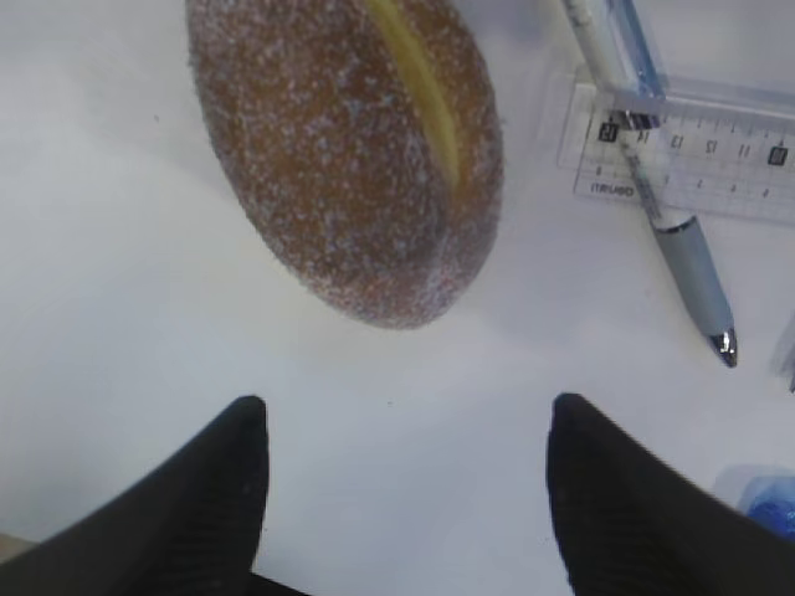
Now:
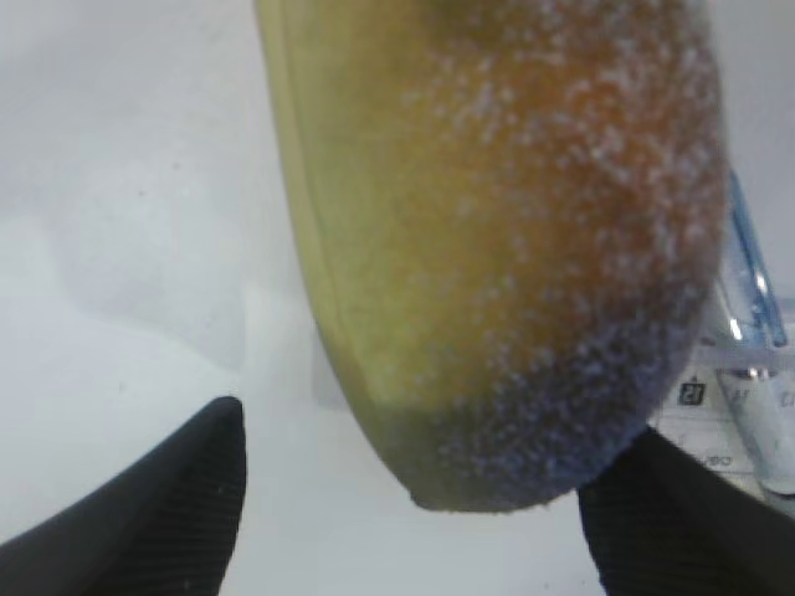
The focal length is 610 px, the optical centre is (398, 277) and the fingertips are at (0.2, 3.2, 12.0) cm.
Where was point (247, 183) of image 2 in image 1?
out of view
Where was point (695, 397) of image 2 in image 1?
[610, 136]
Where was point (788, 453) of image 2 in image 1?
[673, 190]
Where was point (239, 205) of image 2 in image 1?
out of view
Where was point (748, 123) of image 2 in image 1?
out of view
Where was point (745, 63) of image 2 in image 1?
out of view
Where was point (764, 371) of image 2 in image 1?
[659, 118]
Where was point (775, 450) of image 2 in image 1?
[666, 183]
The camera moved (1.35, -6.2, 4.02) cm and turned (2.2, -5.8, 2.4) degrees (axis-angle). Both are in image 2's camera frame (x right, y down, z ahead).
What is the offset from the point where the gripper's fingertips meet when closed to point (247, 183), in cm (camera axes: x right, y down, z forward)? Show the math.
Match in image 1: out of view, so can't triangulate
Estimated depth ≈ 12.9 cm
Right of the camera = (x − centre x) × depth / focal length = (247 − 398) × 12.9 / 610 = -3.2 cm
Down from the camera = (y − centre y) × depth / focal length = (183 − 277) × 12.9 / 610 = -2.0 cm
Offset = (right, down, depth) − fingertips = (-3.2, -2.0, 12.9) − (0.2, 3.2, 12.0) = (-3.4, -5.2, 0.9) cm
Would the fingertips close on that exact spot? no
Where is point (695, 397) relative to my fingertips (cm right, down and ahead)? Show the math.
Match in image 1: (610, 136)
Lens distortion: small
Without the rotation = (610, 136) rotated by (-2.2, 5.8, -2.4) degrees = (674, 145)
Disparity in y = 145 − 397 = -252 px
Pixels from centre = 145 − 277 = -132 px
Depth = (focal length × move down − pixels from centre × move ahead) / disparity = (610 × (-6.2) − (-132) × 4.02) / (-252) = (-3782 − (-530.64)) / (-252) = -3251.36 / (-252) = 12.9 cm
Right of the camera = (x − centre x) × depth / focal length = (695 − 398) × 12.9 / 610 = 6.3 cm
Down from the camera = (y − centre y) × depth / focal length = (397 − 277) × 12.9 / 610 = 2.5 cm
Offset = (right, down, depth) − fingertips = (6.3, 2.5, 12.9) − (0.2, 3.2, 12.0) = (6.1, -0.7, 0.9) cm
Would the fingertips close on that exact spot? no
